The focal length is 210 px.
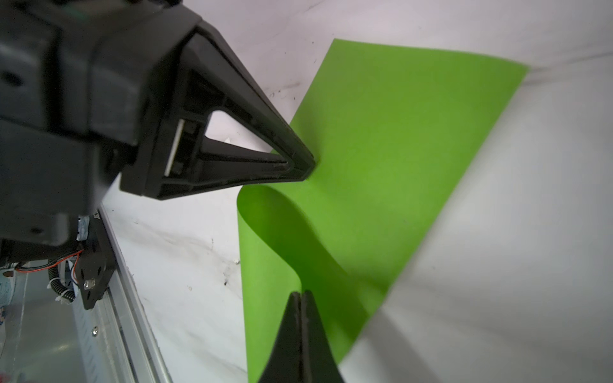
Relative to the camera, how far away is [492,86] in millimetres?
88

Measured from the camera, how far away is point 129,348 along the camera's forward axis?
20.8 cm

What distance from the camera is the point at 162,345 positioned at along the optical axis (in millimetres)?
181

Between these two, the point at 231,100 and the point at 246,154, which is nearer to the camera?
the point at 231,100

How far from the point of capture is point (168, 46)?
0.200 ft

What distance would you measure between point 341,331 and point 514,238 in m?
0.082

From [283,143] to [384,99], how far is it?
0.056m

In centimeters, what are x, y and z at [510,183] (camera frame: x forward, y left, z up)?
(8.3, -8.2, -0.1)

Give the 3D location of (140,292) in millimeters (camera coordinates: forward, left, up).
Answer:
(210, 155, -103)

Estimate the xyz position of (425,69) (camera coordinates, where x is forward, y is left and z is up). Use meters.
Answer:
(0.102, -0.061, 0.050)

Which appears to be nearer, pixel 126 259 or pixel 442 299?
pixel 442 299

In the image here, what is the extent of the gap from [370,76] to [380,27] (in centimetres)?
2.7

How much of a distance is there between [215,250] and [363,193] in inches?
4.67

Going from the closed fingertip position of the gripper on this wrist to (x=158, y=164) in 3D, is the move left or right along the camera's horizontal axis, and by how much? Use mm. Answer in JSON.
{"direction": "left", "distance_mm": 54}

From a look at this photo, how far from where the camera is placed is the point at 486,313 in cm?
8.2

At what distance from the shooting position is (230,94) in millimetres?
78

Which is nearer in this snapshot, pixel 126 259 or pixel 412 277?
pixel 412 277

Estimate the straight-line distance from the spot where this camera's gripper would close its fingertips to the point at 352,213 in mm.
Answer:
48

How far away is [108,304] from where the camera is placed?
24.4cm

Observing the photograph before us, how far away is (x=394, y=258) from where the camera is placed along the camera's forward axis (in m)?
0.099

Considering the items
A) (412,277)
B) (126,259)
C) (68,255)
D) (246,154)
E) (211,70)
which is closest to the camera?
(211,70)

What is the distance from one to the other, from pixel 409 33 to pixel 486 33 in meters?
0.032

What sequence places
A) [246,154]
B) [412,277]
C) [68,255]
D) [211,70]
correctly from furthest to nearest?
[68,255] → [246,154] → [412,277] → [211,70]

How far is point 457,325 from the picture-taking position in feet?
0.283

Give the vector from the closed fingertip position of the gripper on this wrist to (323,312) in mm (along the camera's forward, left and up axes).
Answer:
(16, -14, -13)

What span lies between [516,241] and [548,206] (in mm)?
15

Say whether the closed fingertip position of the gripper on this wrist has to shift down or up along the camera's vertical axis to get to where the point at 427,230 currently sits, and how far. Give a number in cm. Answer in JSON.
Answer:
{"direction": "up", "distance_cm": 3.0}
